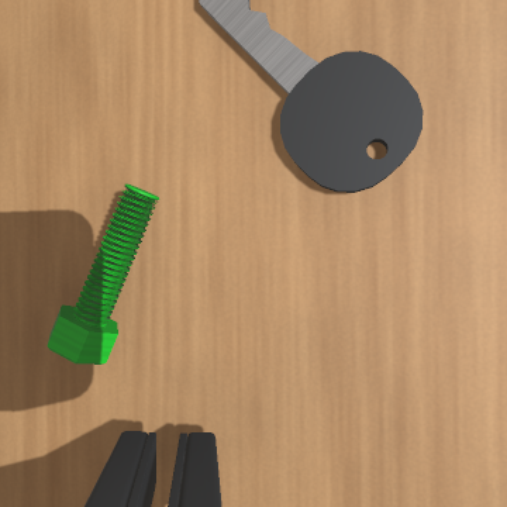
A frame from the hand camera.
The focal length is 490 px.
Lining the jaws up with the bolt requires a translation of 0.015m to the left and 0.030m up.
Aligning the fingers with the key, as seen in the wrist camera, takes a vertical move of 0.071m up.
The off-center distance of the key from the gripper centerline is 0.032m to the right.
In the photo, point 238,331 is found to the right of the gripper.
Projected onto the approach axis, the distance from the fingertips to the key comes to 0.008m.
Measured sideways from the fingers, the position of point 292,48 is 0.025m to the right.
